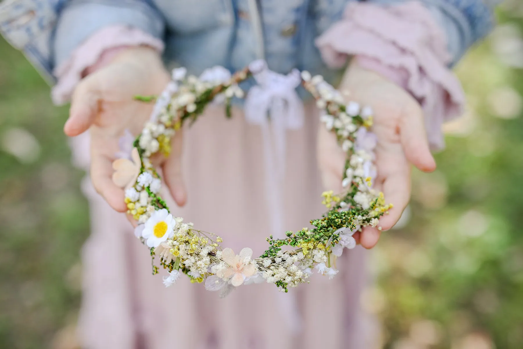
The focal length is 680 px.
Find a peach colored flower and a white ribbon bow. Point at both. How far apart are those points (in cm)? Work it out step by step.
Peach colored flower: pixel (126, 170), depth ≈ 43.7 cm
White ribbon bow: pixel (282, 120), depth ≈ 49.1 cm
Difference across the image ≈ 10.8 cm
Depth difference = 49.1 − 43.7 = 5.4 cm
Straight-line distance = √(difference across the image² + depth difference²) = √(10.8² + 5.4²) = 12.1 cm
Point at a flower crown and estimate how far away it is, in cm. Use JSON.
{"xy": [207, 245], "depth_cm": 40.9}
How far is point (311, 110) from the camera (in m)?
0.541
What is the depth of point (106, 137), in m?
0.453
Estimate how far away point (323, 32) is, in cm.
48.4
